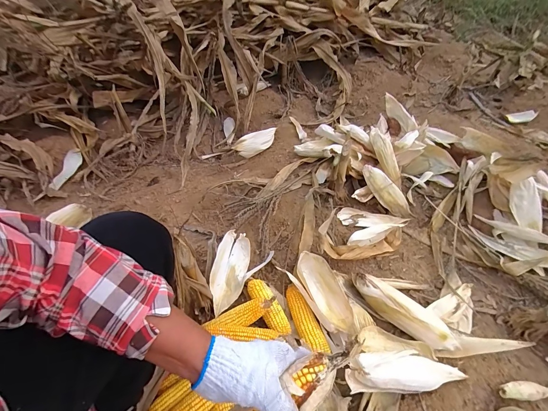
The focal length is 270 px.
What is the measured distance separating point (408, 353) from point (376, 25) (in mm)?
1606

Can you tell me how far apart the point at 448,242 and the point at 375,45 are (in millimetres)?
1185

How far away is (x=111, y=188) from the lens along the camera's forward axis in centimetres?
102.1

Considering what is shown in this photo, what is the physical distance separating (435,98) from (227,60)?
3.245ft

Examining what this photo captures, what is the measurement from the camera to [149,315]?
29.2 centimetres

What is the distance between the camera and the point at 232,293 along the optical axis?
698 millimetres

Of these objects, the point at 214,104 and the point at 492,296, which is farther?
the point at 214,104

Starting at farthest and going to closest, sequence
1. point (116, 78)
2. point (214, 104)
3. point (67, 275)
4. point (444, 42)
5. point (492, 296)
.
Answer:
point (444, 42), point (214, 104), point (116, 78), point (492, 296), point (67, 275)

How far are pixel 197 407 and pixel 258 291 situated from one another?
257mm

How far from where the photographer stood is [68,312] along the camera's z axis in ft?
0.92

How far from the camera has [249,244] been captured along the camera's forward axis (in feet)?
2.50

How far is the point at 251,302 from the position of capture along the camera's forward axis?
648 millimetres

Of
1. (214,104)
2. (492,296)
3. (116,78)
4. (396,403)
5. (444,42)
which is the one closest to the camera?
(396,403)

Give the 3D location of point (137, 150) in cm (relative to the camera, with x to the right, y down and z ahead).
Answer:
(-54.1, -22.0, 108.4)

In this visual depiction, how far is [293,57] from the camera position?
1343 millimetres

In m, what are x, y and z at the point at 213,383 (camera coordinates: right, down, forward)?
(-0.062, 0.181, 0.278)

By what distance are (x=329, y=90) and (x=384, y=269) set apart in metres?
1.05

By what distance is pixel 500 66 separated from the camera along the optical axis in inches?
57.56

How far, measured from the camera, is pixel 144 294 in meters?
0.31

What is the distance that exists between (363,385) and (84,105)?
1408 mm

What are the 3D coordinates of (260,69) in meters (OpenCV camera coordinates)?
(-0.056, -0.587, 1.174)

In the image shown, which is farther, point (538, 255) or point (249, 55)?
point (249, 55)

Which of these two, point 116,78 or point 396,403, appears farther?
point 116,78
